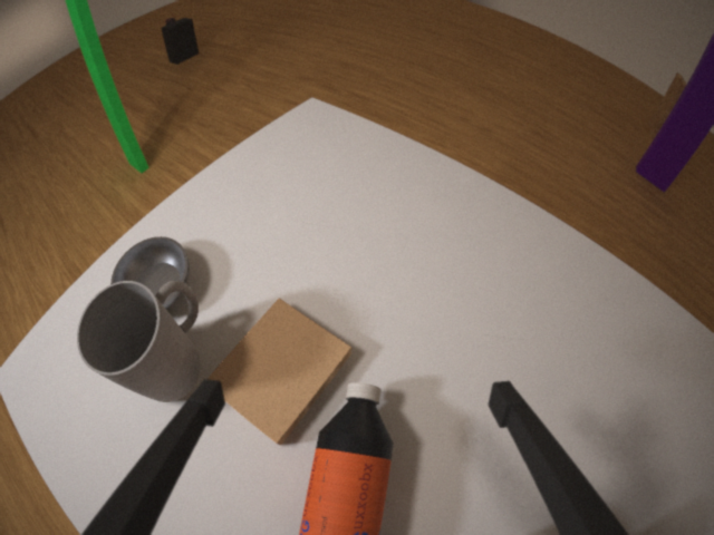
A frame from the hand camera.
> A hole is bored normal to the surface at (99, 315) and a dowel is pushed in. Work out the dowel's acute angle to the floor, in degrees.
0 degrees
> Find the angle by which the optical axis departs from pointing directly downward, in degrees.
33 degrees
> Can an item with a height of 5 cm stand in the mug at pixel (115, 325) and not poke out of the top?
yes
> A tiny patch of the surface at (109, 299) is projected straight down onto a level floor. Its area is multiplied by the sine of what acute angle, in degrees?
0 degrees
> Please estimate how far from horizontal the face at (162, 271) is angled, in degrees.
0 degrees
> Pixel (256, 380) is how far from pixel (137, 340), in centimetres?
14 cm
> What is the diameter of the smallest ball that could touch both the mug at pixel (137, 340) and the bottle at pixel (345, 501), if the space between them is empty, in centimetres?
14 cm
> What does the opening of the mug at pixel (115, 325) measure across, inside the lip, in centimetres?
8 cm
